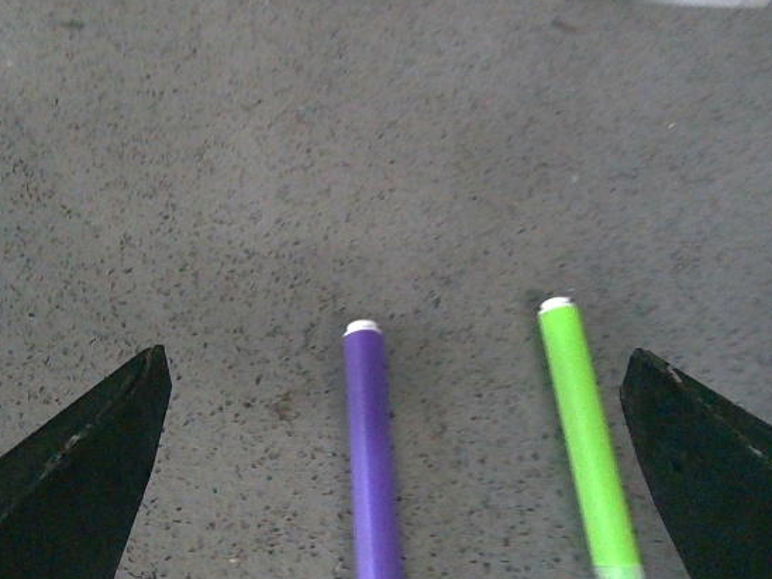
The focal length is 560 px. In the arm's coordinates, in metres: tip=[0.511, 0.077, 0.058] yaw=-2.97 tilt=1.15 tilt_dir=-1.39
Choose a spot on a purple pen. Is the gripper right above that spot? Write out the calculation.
Purple pen: pixel (378, 558)
Spot straight below the gripper: (359, 506)
Offset right in the picture ≈ 0.006 m
Offset up in the picture ≈ -0.016 m
Picture right, in the arm's axes = (cos(yaw), sin(yaw)) = (cos(-2.97), sin(-2.97)) = (-0.985, -0.171)
Picture up, in the arm's axes = (-sin(yaw), cos(yaw)) = (0.171, -0.985)
Move = offset right × picture right + offset up × picture up = 0.006 × (-0.985, -0.171) + (-0.016) × (0.171, -0.985) = (-0.009, 0.015) m
Target = tip + move = (0.511, 0.077) + (-0.009, 0.015) = (0.502, 0.092) m
Length of the move = √((-0.009)² + 0.015²) = 0.017 m
Lined up (within 0.02 m)? 0.017 < 0.02, so yes
